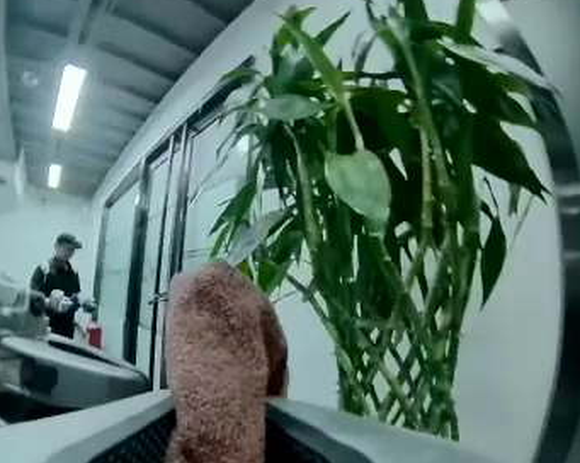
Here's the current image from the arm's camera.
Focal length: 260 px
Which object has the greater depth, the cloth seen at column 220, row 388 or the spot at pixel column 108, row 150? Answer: the spot at pixel column 108, row 150
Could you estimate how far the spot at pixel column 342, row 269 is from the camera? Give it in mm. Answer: 381 mm
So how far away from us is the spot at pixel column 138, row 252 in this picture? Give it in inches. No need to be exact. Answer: 89 in
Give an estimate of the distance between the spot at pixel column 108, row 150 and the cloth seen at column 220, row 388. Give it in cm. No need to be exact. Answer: 434 cm
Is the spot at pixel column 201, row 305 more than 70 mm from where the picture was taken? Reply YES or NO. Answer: YES
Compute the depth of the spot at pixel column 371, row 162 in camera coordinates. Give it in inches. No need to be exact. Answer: 11 in
